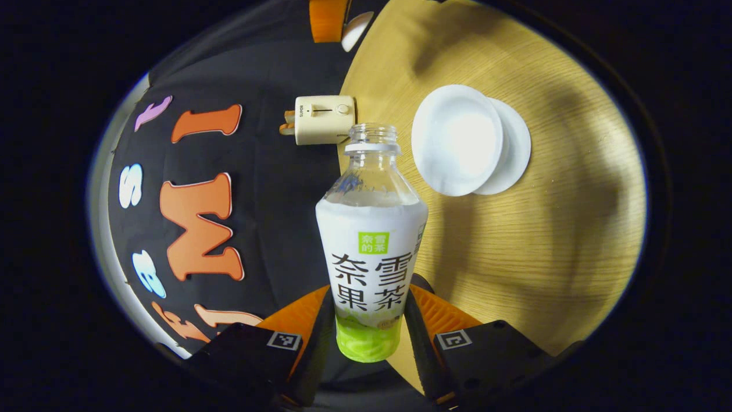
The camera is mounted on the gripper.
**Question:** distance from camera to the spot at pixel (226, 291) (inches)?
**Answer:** 14.2

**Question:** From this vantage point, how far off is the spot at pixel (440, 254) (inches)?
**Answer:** 7.4

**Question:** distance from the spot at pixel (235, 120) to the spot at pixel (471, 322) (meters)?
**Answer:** 0.699

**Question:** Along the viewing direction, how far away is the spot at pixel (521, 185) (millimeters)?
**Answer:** 94

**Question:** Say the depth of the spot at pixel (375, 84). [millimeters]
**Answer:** 254

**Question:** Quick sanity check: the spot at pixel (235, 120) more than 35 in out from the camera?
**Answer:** no

